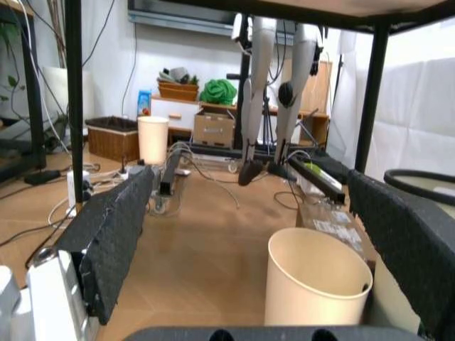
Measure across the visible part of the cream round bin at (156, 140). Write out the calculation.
True size: about 21.0 cm
Edge pixels: (139, 140), (166, 140)
Size in pixels = 166 - 139 = 27 px
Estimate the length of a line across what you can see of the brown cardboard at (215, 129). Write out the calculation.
True size: about 35.5 cm
Edge pixels: (195, 127), (233, 131)
Size in pixels = sqrt((233 - 195)^2 + (131 - 127)^2) = 38 px
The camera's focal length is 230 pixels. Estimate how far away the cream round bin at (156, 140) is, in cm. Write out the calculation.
Distance from the camera = focal length * true size / size in pixels = 230 * 21.0 / 27 = 178.9 cm
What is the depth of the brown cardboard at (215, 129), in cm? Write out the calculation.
Distance from the camera = focal length * true size / size in pixels = 230 * 35.5 / 38 = 214.9 cm
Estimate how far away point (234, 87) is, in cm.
260.2
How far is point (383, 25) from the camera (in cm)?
85.0
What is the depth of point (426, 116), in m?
1.369
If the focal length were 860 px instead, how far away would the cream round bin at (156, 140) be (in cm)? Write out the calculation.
Distance from the camera = focal length * true size / size in pixels = 860 * 21.0 / 27 = 668.9 cm
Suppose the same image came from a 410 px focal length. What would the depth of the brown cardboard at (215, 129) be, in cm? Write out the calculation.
Distance from the camera = focal length * true size / size in pixels = 410 * 35.5 / 38 = 383.0 cm
